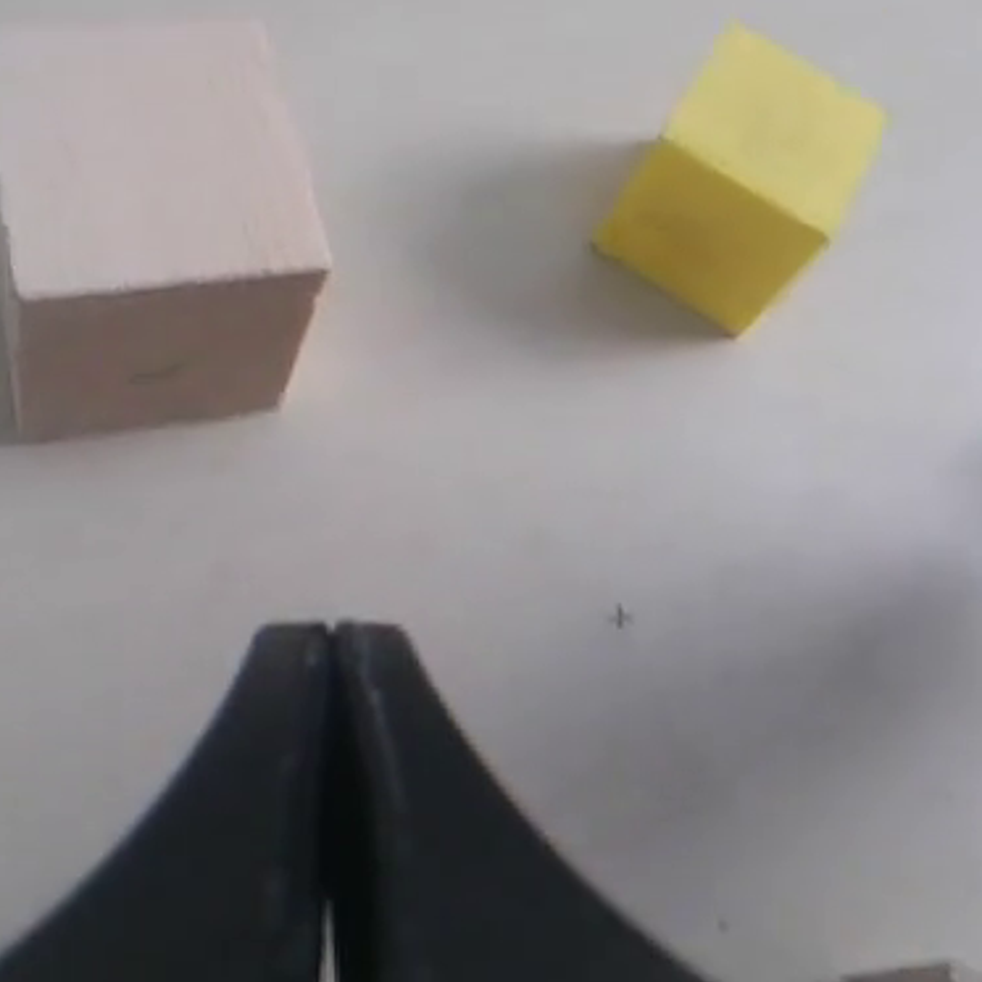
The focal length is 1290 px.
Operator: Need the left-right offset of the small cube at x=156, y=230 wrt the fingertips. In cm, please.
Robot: 4.5 centimetres left
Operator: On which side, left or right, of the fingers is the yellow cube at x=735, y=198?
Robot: right
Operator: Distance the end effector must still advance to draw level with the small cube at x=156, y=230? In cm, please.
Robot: 21.6 centimetres
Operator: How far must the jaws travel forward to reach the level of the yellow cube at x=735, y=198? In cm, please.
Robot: 29.3 centimetres
